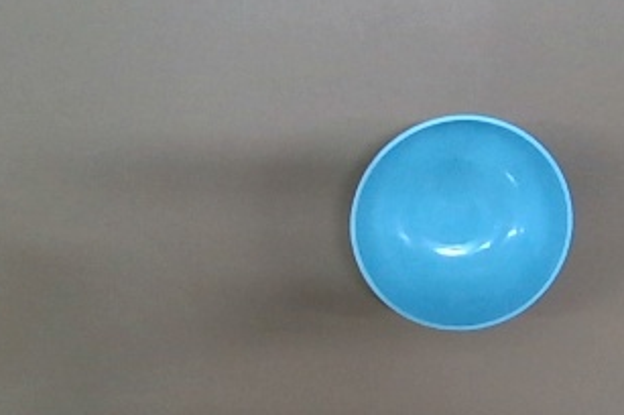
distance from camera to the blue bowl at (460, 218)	20.5 in
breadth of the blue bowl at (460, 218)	5.4 in
